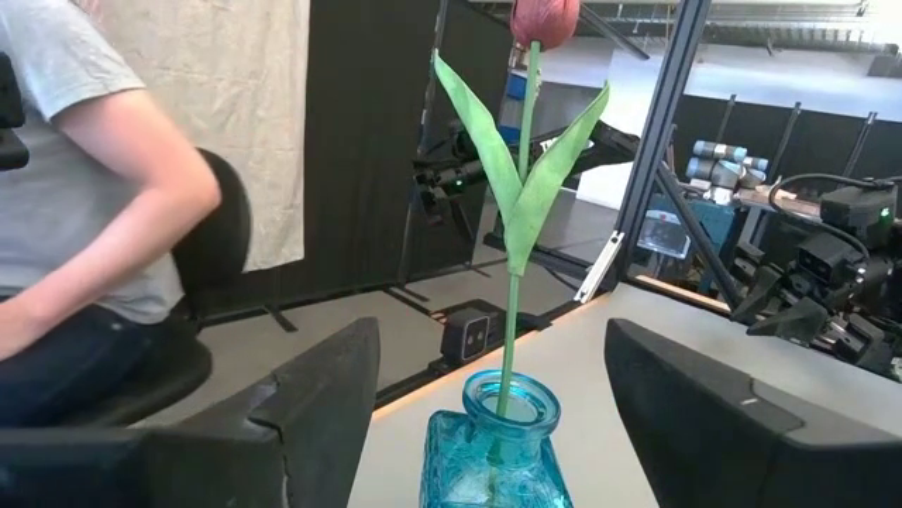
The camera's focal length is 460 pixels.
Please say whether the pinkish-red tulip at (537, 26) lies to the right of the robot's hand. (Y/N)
Y.
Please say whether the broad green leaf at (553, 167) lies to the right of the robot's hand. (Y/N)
Y.
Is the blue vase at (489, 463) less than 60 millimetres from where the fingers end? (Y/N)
N.
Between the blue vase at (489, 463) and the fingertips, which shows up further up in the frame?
The fingertips.
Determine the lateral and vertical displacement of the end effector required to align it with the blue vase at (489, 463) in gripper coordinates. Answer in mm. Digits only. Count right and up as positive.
[6, -104]
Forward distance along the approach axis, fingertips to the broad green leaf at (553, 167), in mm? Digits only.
128
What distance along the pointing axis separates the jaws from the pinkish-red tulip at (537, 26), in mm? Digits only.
159
